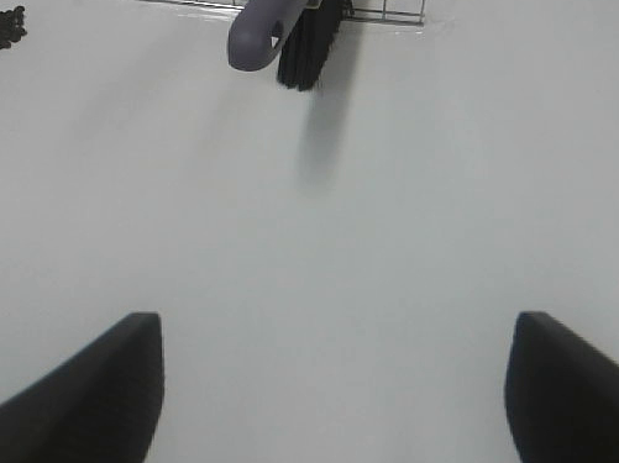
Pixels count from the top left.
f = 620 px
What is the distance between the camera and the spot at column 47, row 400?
About 8.7cm

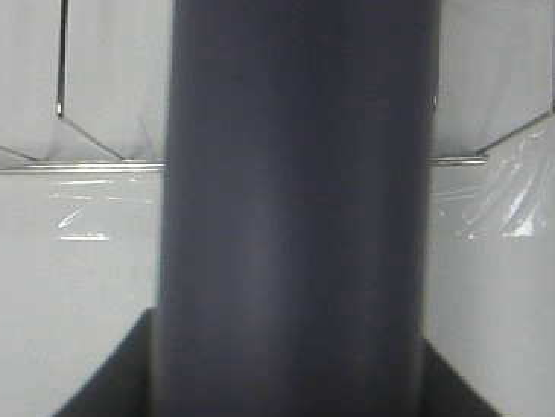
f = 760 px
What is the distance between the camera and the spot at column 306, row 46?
About 8.0cm

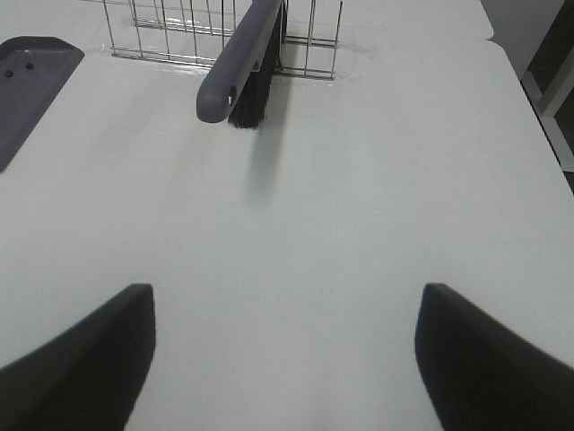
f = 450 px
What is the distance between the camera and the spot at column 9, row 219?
About 41.9cm

